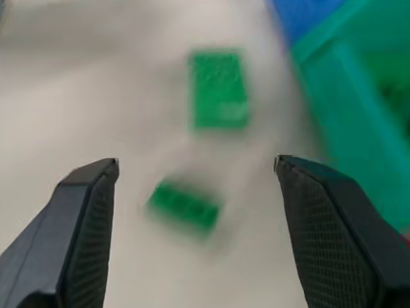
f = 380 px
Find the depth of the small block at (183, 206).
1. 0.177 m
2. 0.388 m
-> 1
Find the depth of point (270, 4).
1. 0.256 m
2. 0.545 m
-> 1
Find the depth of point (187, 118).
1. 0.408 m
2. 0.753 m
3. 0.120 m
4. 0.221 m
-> 4
